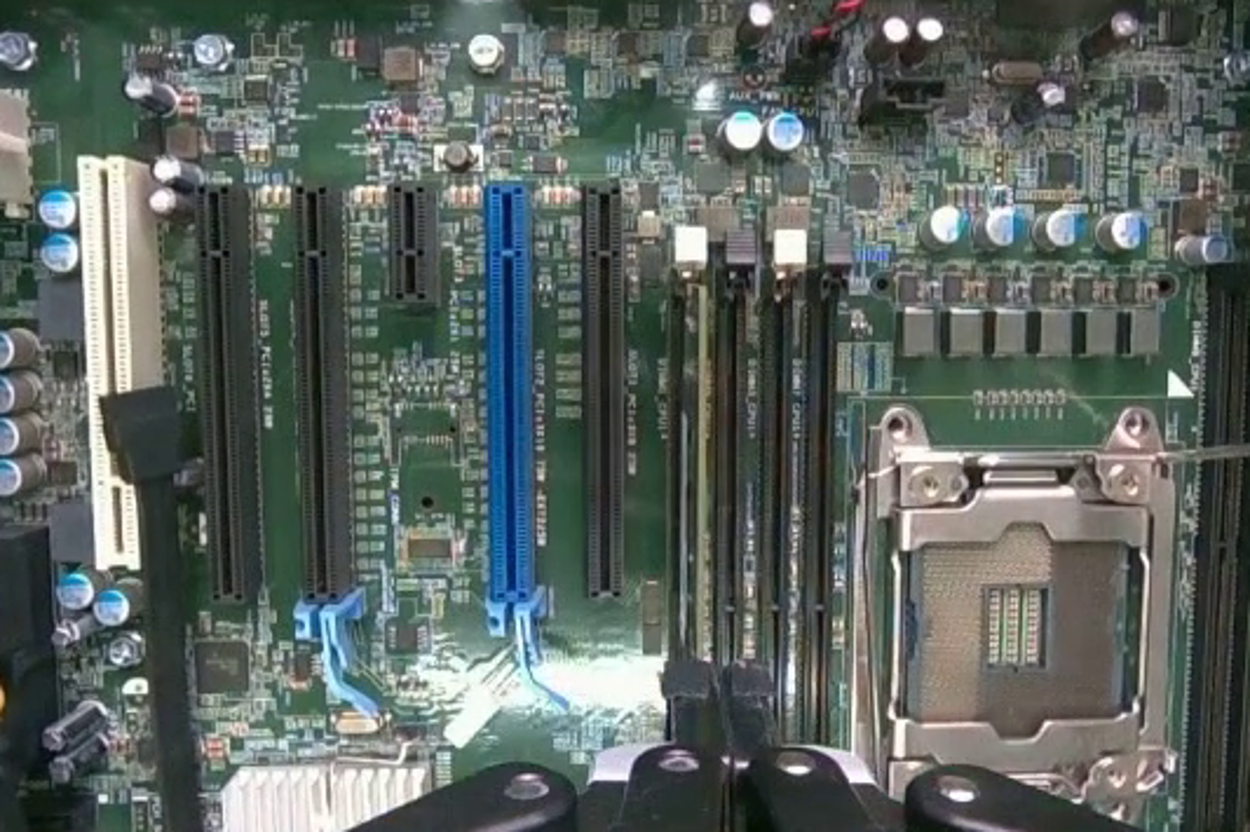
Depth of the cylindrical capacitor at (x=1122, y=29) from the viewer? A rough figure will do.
Roughly 196 mm from the viewpoint.
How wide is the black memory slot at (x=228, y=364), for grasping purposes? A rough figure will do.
Approximately 12 mm.
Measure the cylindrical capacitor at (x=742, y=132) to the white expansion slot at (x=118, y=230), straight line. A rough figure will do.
Close to 131 mm.
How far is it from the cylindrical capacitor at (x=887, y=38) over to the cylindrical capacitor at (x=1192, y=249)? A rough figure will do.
Roughly 85 mm in a straight line.
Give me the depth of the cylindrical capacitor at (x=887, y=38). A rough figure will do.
Roughly 195 mm from the viewpoint.
